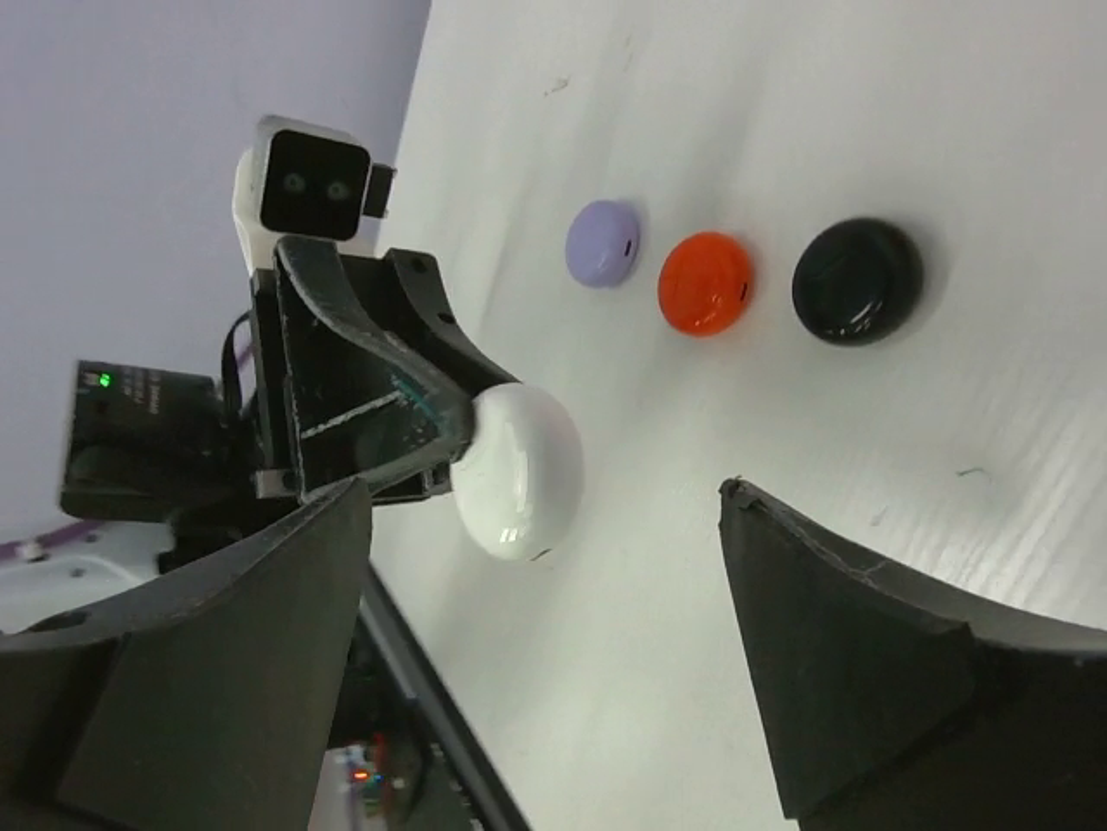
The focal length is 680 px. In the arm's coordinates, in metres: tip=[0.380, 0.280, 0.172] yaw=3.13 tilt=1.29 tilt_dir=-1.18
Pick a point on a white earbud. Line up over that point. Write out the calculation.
White earbud: at (516, 483)
Going straight down, the gripper lands at: (901, 514)
Gap right in the picture: about -0.021 m
Gap up in the picture: about 0.004 m
Picture right, in the arm's axes = (cos(yaw), sin(yaw)) = (cos(3.13), sin(3.13)) = (-1.000, 0.012)
Picture up, in the arm's axes = (-sin(yaw), cos(yaw)) = (-0.012, -1.000)
Move = gap right * picture right + gap up * picture up = -0.021 * (-1.000, 0.012) + 0.004 * (-0.012, -1.000) = (0.021, -0.004) m
Target = tip + move = (0.380, 0.280) + (0.021, -0.004) = (0.401, 0.276) m
Distance to move = sqrt(0.021^2 + (-0.004)^2) = 0.021 m
Lined up to begin with (within 0.02 m)? 0.021 >= 0.02, so no
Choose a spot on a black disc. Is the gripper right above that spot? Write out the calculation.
Black disc: at (858, 276)
Going straight down, the gripper lands at: (901, 514)
Gap right in the picture: about 0.004 m
Gap up in the picture: about 0.085 m
Picture right, in the arm's axes = (cos(yaw), sin(yaw)) = (cos(3.13), sin(3.13)) = (-1.000, 0.012)
Picture up, in the arm's axes = (-sin(yaw), cos(yaw)) = (-0.012, -1.000)
Move = gap right * picture right + gap up * picture up = 0.004 * (-1.000, 0.012) + 0.085 * (-0.012, -1.000) = (-0.005, -0.085) m
Target = tip + move = (0.380, 0.280) + (-0.005, -0.085) = (0.375, 0.195) m
Distance to move = sqrt((-0.005)^2 + (-0.085)^2) = 0.085 m
Lined up (within 0.02 m)? 0.085 >= 0.02, so no
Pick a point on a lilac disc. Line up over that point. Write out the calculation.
Lilac disc: at (601, 243)
Going straight down, the gripper lands at: (901, 514)
Gap right in the picture: about -0.139 m
Gap up in the picture: about 0.152 m
Picture right, in the arm's axes = (cos(yaw), sin(yaw)) = (cos(3.13), sin(3.13)) = (-1.000, 0.012)
Picture up, in the arm's axes = (-sin(yaw), cos(yaw)) = (-0.012, -1.000)
Move = gap right * picture right + gap up * picture up = -0.139 * (-1.000, 0.012) + 0.152 * (-0.012, -1.000) = (0.137, -0.154) m
Target = tip + move = (0.380, 0.280) + (0.137, -0.154) = (0.517, 0.126) m
Distance to move = sqrt(0.137^2 + (-0.154)^2) = 0.206 m
Lined up to begin with (within 0.02 m)? 0.206 >= 0.02, so no
